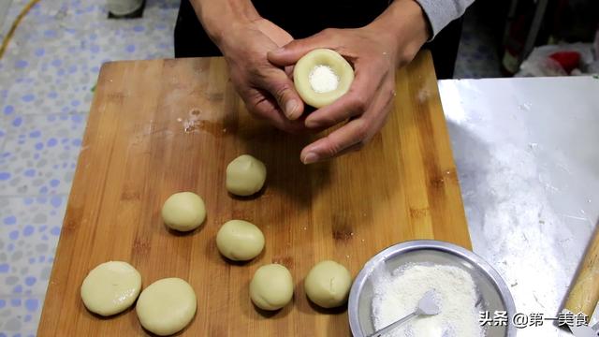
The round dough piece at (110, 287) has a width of 6.4 cm.
